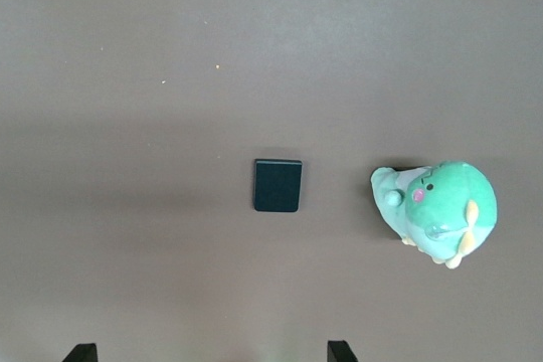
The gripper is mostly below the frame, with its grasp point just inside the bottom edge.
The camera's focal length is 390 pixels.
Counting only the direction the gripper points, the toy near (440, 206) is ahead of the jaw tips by twenty-nine centimetres.
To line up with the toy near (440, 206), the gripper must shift right.
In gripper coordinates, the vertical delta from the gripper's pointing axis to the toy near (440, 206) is three centimetres up.
